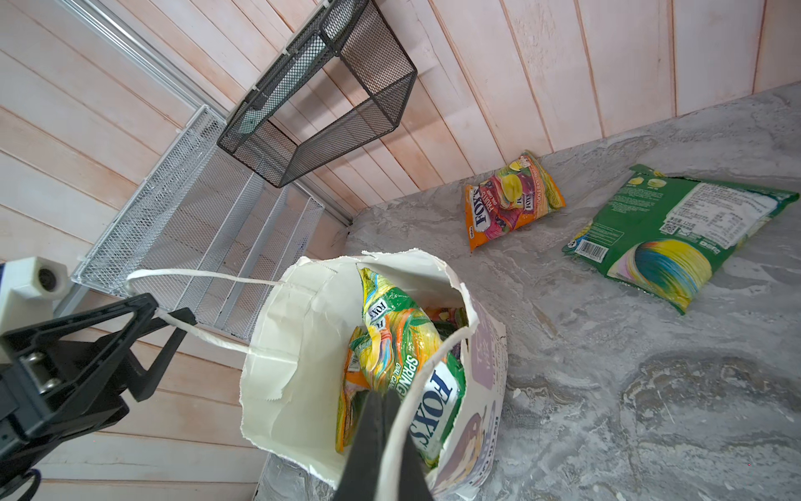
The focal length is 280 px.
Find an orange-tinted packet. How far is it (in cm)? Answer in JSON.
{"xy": [518, 195], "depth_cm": 44.9}
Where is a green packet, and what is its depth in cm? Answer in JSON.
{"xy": [671, 226], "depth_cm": 30.2}
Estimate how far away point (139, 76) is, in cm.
55.0
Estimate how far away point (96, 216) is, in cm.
49.5
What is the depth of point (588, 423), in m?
0.296
